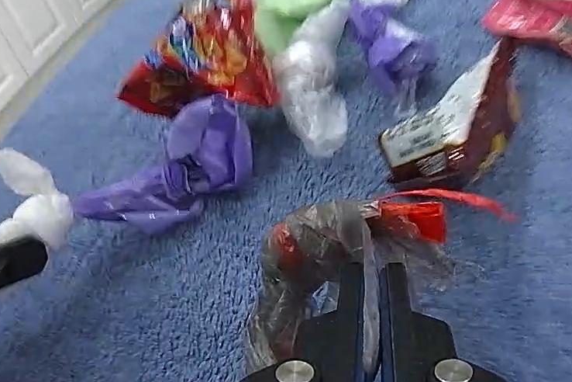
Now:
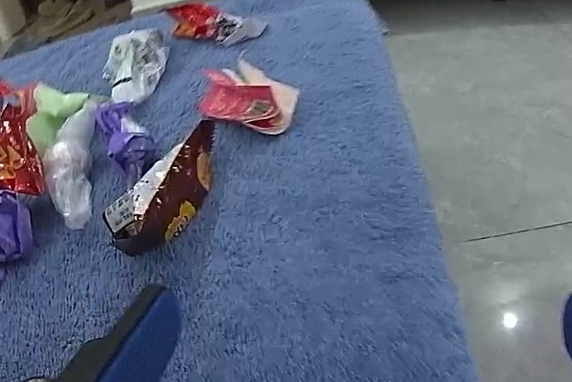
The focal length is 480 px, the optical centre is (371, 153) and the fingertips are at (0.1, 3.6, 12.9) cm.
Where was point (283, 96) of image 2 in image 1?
out of view
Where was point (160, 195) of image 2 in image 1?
[479, 118]
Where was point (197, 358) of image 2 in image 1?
[524, 361]
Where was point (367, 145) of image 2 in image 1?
out of view
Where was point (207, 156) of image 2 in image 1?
[513, 79]
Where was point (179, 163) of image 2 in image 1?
[492, 81]
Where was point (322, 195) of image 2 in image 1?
out of view
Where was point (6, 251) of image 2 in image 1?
[213, 178]
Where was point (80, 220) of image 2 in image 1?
[328, 145]
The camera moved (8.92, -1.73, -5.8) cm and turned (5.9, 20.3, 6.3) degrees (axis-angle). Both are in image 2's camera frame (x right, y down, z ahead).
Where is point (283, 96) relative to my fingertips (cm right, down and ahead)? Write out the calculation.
Match in image 1: out of view, so can't triangulate
Depth ~ 31.7 cm
Right of the camera = (x - centre x) * depth / focal length = (283 - 371) * 31.7 / 480 = -5.8 cm
Down from the camera = (y - centre y) * depth / focal length = (96 - 153) * 31.7 / 480 = -3.8 cm
Offset = (right, down, depth) - fingertips = (-5.8, -3.8, 31.7) - (0.1, 3.6, 12.9) = (-5.9, -7.4, 18.8) cm
Is that point where the fingertips would close? no
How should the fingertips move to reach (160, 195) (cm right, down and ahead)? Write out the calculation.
Match in image 1: (479, 118)
Lens distortion: too large to triangulate
Depth ~ 24.0 cm
Right of the camera ~ -11.4 cm
Down from the camera ~ 2.2 cm
Offset = (right, down, depth) - fingertips = (-11.4, 2.2, 24.0) - (0.1, 3.6, 12.9) = (-11.5, -1.4, 11.1) cm
Is that point where the fingertips would close? no
